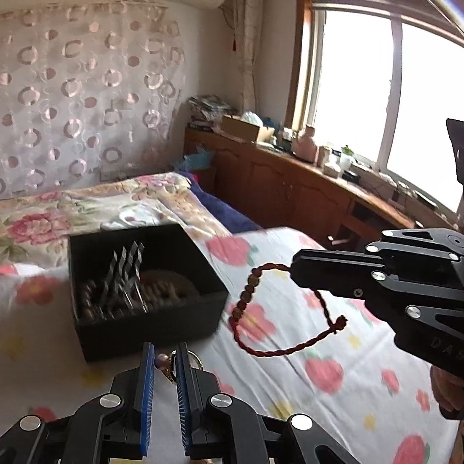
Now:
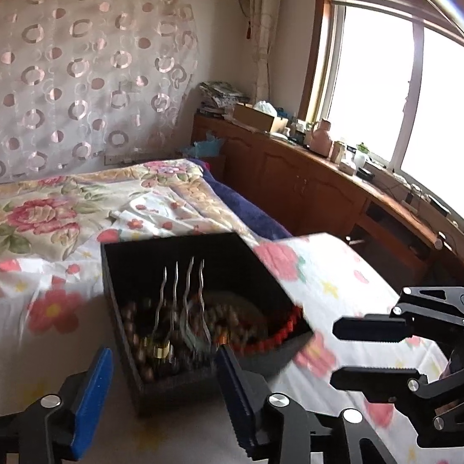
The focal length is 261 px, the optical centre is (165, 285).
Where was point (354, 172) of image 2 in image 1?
[339, 175]
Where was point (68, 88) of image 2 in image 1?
[63, 108]
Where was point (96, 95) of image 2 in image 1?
[89, 113]
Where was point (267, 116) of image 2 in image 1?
[253, 126]
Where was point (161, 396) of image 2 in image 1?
[94, 332]
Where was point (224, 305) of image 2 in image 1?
[165, 282]
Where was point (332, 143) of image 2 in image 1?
[318, 148]
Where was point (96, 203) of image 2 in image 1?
[89, 216]
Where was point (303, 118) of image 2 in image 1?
[289, 126]
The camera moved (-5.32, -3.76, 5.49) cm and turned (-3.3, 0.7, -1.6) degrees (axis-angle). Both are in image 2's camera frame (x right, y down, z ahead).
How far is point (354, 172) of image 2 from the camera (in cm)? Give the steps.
In image 1: (339, 175)
Lens distortion: too large to triangulate
Depth: about 105.3 cm
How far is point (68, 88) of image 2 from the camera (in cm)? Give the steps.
In image 1: (63, 108)
Lens distortion: too large to triangulate
Depth: about 126.4 cm
